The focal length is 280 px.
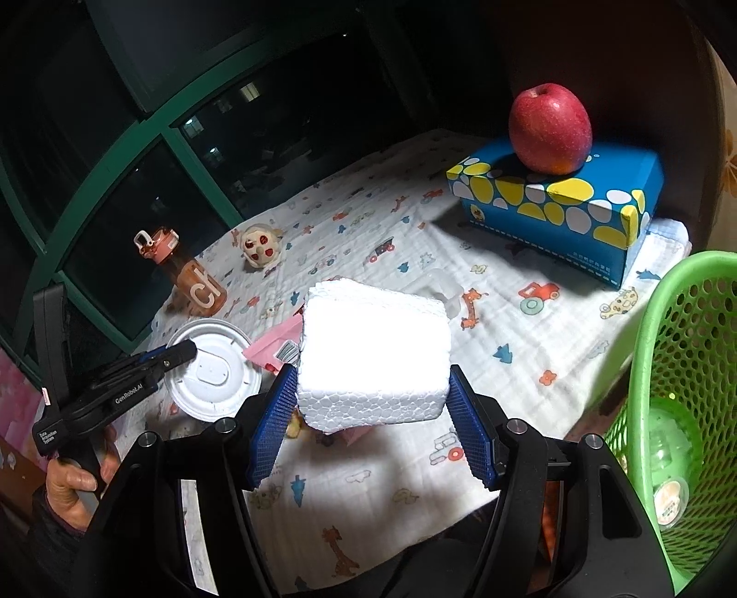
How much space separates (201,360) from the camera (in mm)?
230

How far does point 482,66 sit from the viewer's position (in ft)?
1.392

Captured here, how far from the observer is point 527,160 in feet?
0.671

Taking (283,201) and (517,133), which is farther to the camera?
(283,201)

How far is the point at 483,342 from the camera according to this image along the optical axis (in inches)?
9.09

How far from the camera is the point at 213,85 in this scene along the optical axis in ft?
1.517

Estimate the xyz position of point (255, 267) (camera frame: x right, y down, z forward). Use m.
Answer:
(-0.241, -0.062, 0.557)

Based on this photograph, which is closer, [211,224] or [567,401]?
[567,401]

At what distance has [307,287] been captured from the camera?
43.1 centimetres

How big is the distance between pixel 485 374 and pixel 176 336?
273mm

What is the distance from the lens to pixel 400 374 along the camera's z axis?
10.4 centimetres

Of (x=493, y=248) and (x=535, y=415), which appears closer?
(x=535, y=415)

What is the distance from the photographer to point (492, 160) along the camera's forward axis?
0.903 ft

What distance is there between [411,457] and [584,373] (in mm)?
145

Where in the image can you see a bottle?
[668,460]

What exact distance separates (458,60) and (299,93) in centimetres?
40.5

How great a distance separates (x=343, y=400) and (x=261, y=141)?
28.93 inches

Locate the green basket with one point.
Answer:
[681,368]

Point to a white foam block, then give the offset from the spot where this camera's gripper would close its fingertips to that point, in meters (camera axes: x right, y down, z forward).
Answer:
(372, 354), offset (0.000, -0.015, -0.026)

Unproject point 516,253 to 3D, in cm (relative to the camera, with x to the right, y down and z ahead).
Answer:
(16.0, -4.8, 28.2)
